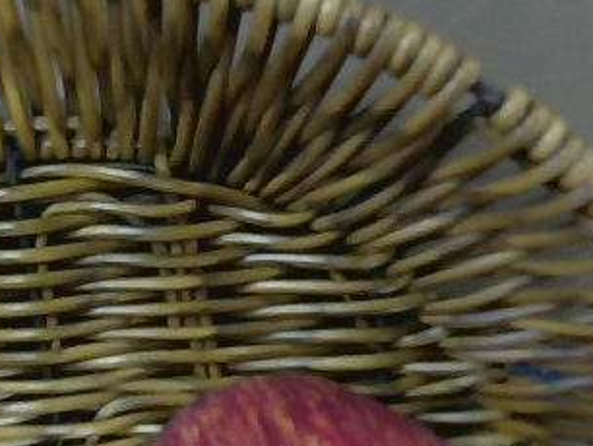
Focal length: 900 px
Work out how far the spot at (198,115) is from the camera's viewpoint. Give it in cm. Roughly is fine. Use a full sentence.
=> Relative to the camera, the spot at (198,115) sits at a depth of 16 centimetres.
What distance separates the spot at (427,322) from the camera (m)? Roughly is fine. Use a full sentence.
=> In this image, the depth of the spot at (427,322) is roughly 0.17 metres.
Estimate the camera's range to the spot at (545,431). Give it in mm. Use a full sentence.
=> The spot at (545,431) appears at a camera distance of 176 millimetres.
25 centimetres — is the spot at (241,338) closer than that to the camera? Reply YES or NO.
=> YES.
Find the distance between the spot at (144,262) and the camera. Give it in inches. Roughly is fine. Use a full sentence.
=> The z-distance from the camera to the spot at (144,262) is 6 inches.
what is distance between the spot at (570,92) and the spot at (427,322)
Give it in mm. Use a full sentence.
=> The segment joining the spot at (570,92) and the spot at (427,322) has a length of 50 millimetres.
